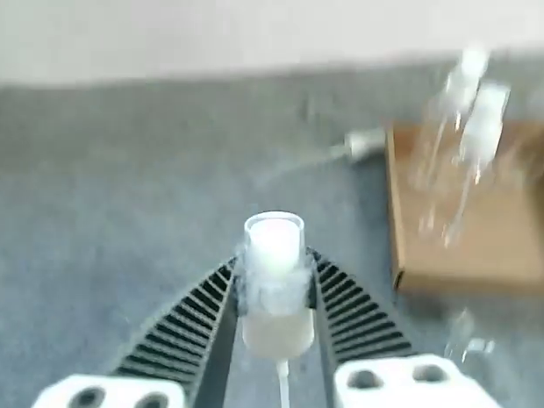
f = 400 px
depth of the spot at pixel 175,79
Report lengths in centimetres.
around 52.1 cm
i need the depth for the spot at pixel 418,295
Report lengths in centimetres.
around 33.0 cm
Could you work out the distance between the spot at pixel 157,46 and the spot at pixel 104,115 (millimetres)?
around 109 mm
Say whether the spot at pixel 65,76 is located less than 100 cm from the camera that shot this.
yep
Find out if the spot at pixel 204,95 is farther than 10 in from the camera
yep
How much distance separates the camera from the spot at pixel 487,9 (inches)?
around 17.1 in
